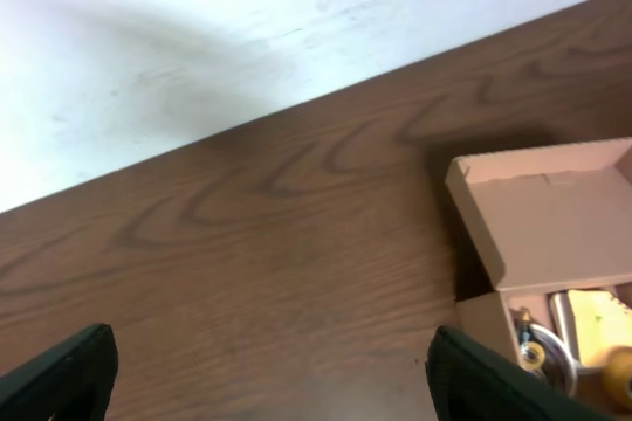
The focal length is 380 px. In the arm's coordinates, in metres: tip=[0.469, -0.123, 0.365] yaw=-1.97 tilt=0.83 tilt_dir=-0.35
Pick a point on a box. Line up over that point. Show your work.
Box: at (548, 199)
Where the gripper would land: (282, 355)
Offset right in the image ≈ 0.289 m
Offset up in the image ≈ 0.157 m
Image right, in the arm's axes = (cos(yaw), sin(yaw)) = (cos(-1.97), sin(-1.97)) = (-0.389, -0.921)
Image up, in the arm's axes = (-sin(yaw), cos(yaw)) = (0.921, -0.389)
Move = offset right × image right + offset up × image up = 0.289 × (-0.389, -0.921) + 0.157 × (0.921, -0.389) = (0.032, -0.327) m
Goal = tip + move = (0.469, -0.123) + (0.032, -0.327) = (0.501, -0.450) m
Distance to move = √(0.032² + (-0.327)²) = 0.329 m
Lined up before the move (within 0.02 m)? 0.329 ≥ 0.02, so no
